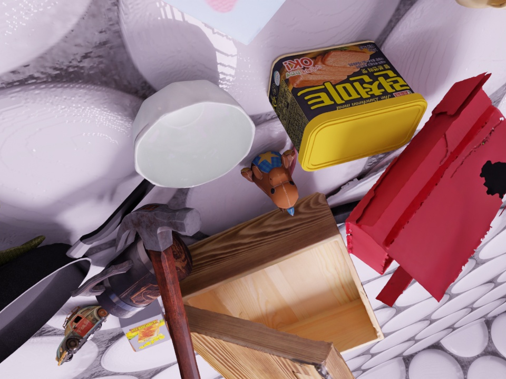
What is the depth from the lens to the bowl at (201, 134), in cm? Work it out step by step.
Edge pixels: (132, 134), (254, 134)
Physical size parallel to the image plane ≈ 11.8 cm
Size in the image = 254 - 132 = 122 px
Focal length ≈ 480 px
Distance from the camera = focal length * physical size / size in the image = 480 * 11.8 / 122 = 46.4 cm
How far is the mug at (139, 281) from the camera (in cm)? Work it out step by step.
Edge pixels: (98, 303), (183, 241)
Physical size parallel to the image plane ≈ 13.6 cm
Size in the image = sqrt((183 - 98)^2 + (303 - 241)^2) = 105 px
Distance from the camera = focal length * physical size / size in the image = 480 * 13.6 / 105 = 62.2 cm
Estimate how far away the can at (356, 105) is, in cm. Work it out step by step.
Edge pixels: (284, 129), (421, 94)
Physical size parallel to the image plane ≈ 14.5 cm
Size in the image = sqrt((421 - 284)^2 + (129 - 94)^2) = 141 px
Distance from the camera = focal length * physical size / size in the image = 480 * 14.5 / 141 = 49.4 cm
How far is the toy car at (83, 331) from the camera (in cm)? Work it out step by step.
Edge pixels: (104, 309), (56, 360)
Physical size parallel to the image plane ≈ 10.3 cm
Size in the image = sqrt((104 - 56)^2 + (360 - 309)^2) = 70 px
Distance from the camera = focal length * physical size / size in the image = 480 * 10.3 / 70 = 70.6 cm
